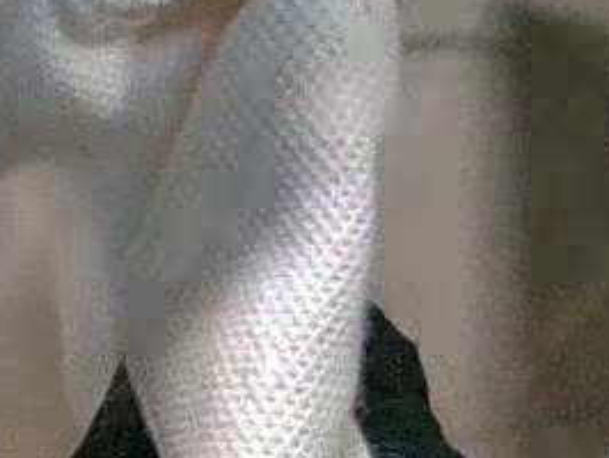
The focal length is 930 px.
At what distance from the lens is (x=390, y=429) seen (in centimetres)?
6.8

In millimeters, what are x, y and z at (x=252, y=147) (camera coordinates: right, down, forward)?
(-3, -5, 61)

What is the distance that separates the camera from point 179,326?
0.204 ft

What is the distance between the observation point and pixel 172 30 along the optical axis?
69 millimetres

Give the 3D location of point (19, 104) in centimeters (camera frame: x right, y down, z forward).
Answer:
(-2.6, -1.1, 8.0)

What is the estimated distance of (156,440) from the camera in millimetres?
61

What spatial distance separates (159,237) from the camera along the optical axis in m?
0.066

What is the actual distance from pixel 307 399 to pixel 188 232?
14 mm

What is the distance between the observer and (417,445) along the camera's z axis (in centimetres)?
6.8

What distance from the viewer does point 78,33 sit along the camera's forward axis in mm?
71

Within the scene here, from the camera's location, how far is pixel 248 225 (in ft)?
0.201

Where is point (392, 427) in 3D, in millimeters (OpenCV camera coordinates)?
(6, 14, 68)

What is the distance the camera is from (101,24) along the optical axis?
69 millimetres

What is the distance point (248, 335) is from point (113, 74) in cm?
2.7
